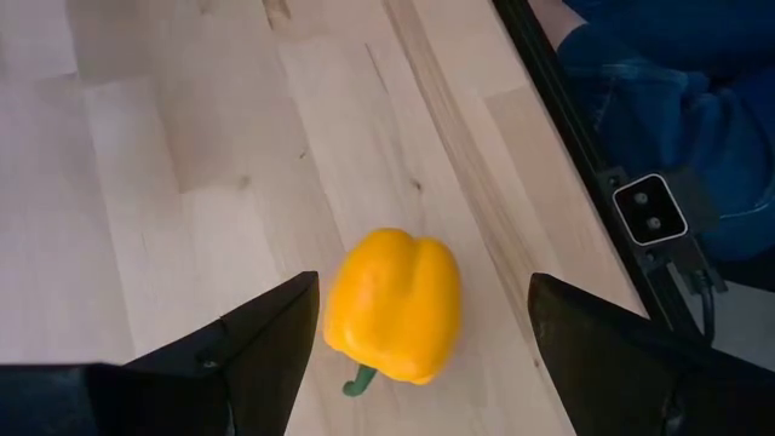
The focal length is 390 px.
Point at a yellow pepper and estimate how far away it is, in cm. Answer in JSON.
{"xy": [391, 326], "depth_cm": 18.9}
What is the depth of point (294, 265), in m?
0.260
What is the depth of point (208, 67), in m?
0.293
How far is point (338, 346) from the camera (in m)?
0.196
